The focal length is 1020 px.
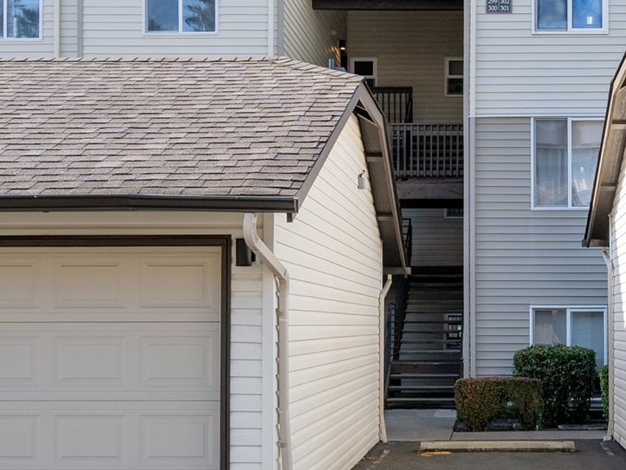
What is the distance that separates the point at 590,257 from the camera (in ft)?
52.2

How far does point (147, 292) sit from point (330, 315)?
3.00m

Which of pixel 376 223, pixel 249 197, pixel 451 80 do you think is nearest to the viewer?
pixel 249 197

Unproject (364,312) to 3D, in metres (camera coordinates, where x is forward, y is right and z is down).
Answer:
(12.33, 0.64, 0.93)

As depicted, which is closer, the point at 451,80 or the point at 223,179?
the point at 223,179

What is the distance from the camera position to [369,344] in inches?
500

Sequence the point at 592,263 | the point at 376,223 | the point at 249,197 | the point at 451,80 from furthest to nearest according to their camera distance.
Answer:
1. the point at 451,80
2. the point at 592,263
3. the point at 376,223
4. the point at 249,197

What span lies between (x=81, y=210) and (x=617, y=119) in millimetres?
6411

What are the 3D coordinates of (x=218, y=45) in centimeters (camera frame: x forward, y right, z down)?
(1701, -148, -309)

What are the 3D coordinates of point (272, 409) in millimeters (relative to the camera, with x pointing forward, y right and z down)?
(7137, -261, 1199)

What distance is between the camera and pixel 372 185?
485 inches

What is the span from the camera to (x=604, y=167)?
39.6 ft

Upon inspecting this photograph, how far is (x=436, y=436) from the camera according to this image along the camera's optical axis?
43.9ft

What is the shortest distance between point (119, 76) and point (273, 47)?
7233 millimetres

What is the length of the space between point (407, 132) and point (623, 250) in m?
6.97

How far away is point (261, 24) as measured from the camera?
16.8 m

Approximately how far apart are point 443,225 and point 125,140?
12330 millimetres

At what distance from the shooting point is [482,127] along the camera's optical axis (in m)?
16.3

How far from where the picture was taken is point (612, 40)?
51.7 ft

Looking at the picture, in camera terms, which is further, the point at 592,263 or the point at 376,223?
the point at 592,263

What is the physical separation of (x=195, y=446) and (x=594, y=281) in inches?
399

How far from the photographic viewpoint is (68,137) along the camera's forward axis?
803 cm

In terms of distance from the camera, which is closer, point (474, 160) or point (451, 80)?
point (474, 160)
